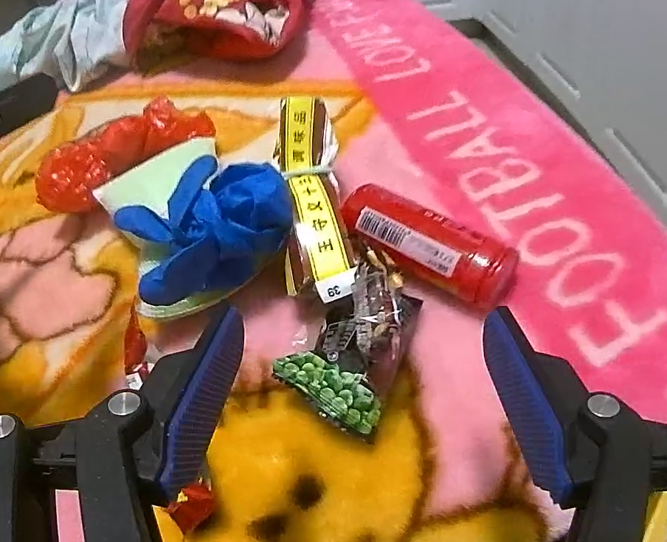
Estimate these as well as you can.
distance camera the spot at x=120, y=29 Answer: ~44.7 centimetres
